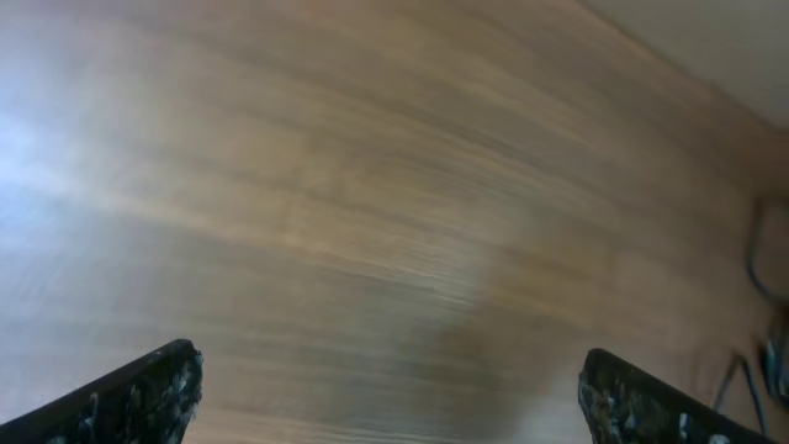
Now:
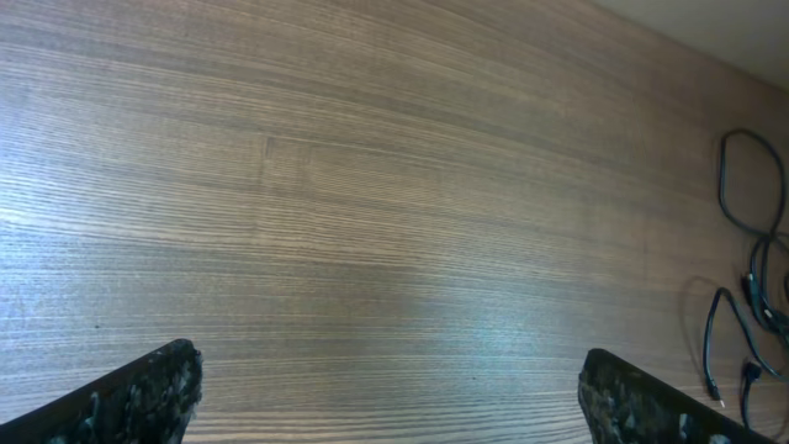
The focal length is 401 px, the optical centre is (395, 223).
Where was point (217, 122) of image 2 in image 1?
[263, 117]
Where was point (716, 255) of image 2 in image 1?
[735, 321]
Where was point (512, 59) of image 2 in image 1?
[561, 93]
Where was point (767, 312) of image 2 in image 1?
[781, 390]
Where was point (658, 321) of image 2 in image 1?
[666, 378]
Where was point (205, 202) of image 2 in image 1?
[239, 195]
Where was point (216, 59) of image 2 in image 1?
[272, 54]
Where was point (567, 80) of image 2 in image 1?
[613, 122]
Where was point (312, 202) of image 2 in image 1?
[343, 210]
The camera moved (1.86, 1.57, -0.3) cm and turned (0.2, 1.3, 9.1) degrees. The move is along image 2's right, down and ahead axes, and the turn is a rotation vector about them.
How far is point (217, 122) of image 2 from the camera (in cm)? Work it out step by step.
Match in image 1: (263, 117)
Lens distortion: small
Corrected for the turn = (263, 117) rotated by (-0.2, -1.3, -9.1) degrees = (238, 141)
Disparity in x = 238 - 217 = 21 px
Pixels from centre = 238 - 395 = -157 px
Depth = (focal length * move right - pixels from centre * move ahead) / disparity = (401 * 1.86 - (-157) * (-0.3)) / 21 = (745.86 - 47.1) / 21 = 698.76 / 21 = 33.3 cm
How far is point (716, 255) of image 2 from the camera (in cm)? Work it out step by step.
Match in image 1: (735, 321)
Lens distortion: small
Corrected for the turn = (735, 321) rotated by (-0.2, -1.3, -9.1) degrees = (731, 267)
Disparity in x = 731 - 716 = 15 px
Pixels from centre = 731 - 395 = 336 px
Depth = (focal length * move right - pixels from centre * move ahead) / disparity = (401 * 1.86 - 336 * (-0.3)) / 15 = (745.86 - (-100.8)) / 15 = 846.66 / 15 = 56.4 cm
